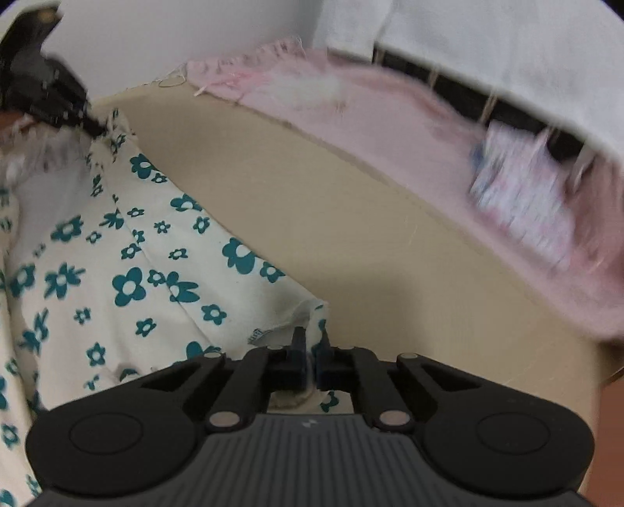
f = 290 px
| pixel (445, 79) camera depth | 46.8 centimetres. |
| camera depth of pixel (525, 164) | 29.4 centimetres. |
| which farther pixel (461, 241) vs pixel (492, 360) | Pixel (461, 241). |
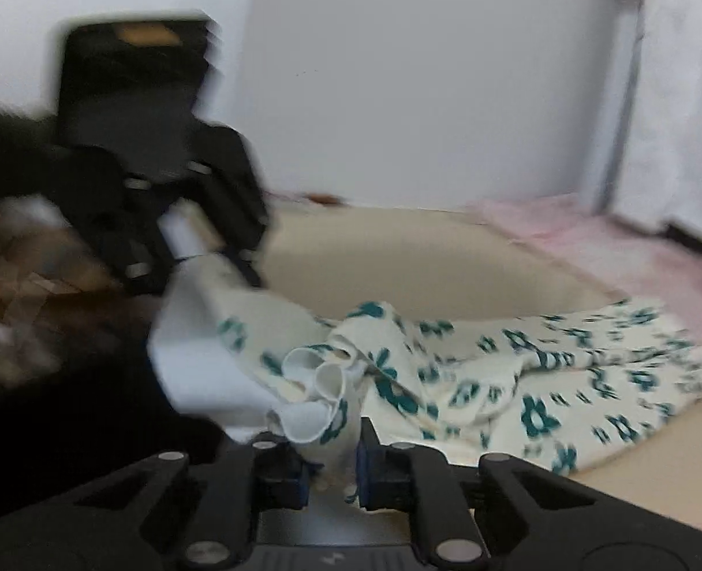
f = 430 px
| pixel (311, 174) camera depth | 61.4 centimetres. |
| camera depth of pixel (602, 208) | 92.6 centimetres. |
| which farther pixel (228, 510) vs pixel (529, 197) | Pixel (529, 197). |
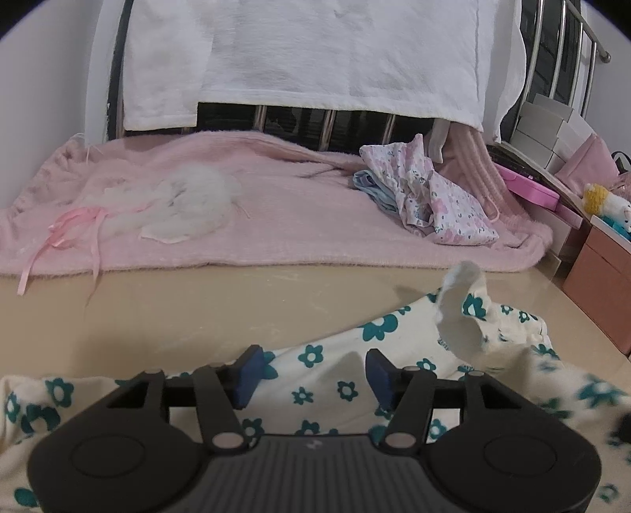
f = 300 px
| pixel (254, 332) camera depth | 19.0 centimetres. |
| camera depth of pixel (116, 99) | 37.5 centimetres. |
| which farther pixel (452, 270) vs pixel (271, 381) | Pixel (452, 270). |
